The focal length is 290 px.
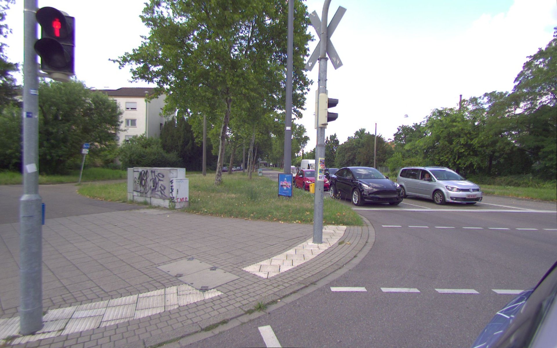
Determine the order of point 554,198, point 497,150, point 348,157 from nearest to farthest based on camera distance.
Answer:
point 554,198 → point 497,150 → point 348,157

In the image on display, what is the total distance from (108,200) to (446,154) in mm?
33248

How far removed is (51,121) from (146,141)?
2038 cm

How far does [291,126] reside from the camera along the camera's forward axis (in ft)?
39.3

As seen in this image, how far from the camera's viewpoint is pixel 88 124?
26.3 m

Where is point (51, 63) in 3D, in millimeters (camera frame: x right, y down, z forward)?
(-2085, -964, 2690)

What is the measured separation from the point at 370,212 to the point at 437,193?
4.65 m

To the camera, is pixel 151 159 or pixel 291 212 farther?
pixel 151 159

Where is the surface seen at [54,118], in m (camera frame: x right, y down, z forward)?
(-18.67, -4.29, 24.45)

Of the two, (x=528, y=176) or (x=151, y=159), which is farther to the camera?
(x=151, y=159)

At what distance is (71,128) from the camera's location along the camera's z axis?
25.1 meters

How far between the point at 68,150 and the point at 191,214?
71.5 ft

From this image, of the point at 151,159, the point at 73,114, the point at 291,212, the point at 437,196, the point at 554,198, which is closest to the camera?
the point at 291,212

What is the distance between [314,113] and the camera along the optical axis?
116 feet

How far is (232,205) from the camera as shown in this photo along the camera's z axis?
31.8 feet

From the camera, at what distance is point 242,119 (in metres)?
25.9

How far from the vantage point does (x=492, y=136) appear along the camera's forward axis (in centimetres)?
2909

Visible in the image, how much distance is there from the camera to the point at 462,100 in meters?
33.7

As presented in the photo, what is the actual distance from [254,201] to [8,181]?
59.4 feet

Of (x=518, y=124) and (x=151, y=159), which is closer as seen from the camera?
(x=518, y=124)

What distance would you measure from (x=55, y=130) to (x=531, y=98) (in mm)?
40179

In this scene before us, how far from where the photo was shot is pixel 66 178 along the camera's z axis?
2208cm

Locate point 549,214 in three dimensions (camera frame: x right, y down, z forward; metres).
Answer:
(9.22, 1.41, 9.65)
